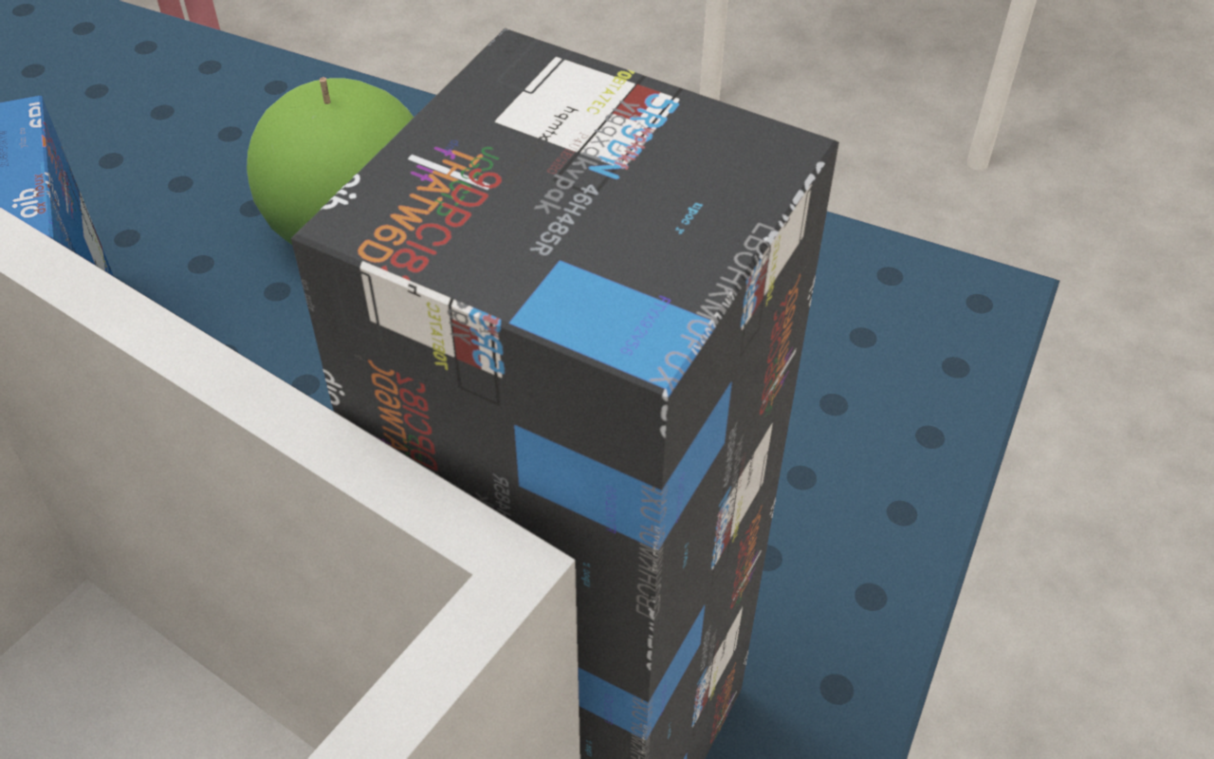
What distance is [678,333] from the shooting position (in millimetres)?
207

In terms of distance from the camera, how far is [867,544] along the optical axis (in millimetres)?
436

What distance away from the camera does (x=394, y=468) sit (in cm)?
24.5

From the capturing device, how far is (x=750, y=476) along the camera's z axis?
11.18 inches

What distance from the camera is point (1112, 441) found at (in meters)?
1.483

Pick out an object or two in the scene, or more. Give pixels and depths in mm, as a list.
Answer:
- box (590, 349): 205 mm

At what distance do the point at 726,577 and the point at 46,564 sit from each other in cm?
22.2

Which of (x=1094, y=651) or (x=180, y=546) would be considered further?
(x=1094, y=651)

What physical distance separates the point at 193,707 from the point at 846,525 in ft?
0.704

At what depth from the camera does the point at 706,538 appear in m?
0.266

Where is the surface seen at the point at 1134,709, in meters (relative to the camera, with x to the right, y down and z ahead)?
(0.510, 0.318, 1.274)

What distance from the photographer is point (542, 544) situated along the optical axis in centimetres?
23.5

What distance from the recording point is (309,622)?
0.308 meters

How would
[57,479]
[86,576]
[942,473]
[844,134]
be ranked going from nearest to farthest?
[57,479] < [86,576] < [942,473] < [844,134]

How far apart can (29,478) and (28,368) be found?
0.270 ft

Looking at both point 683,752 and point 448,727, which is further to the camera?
point 683,752

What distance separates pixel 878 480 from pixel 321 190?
22.3 cm

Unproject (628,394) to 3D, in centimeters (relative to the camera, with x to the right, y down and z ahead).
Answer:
(0.3, 0.2, 20.4)
